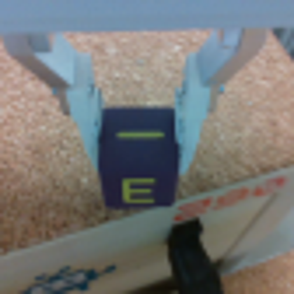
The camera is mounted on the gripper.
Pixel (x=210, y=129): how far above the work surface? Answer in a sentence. Its height is 0.0 inches.
